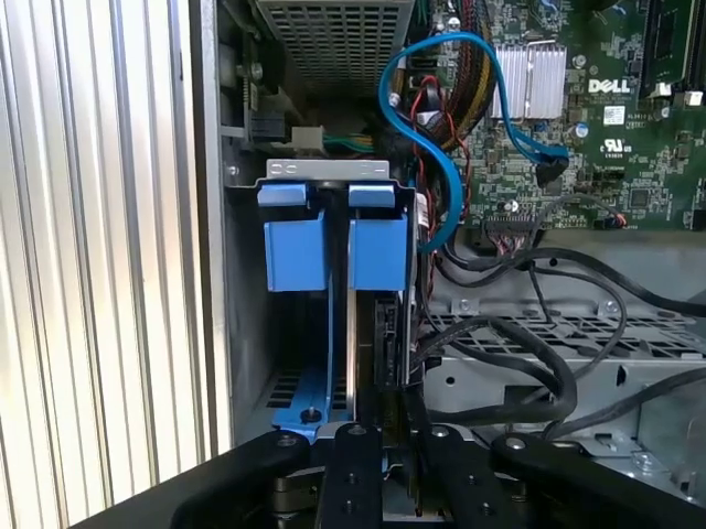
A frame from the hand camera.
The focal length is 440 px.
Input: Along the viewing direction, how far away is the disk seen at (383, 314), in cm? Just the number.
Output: 16.9
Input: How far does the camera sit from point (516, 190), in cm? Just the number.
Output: 28.9
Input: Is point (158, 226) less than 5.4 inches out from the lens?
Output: no
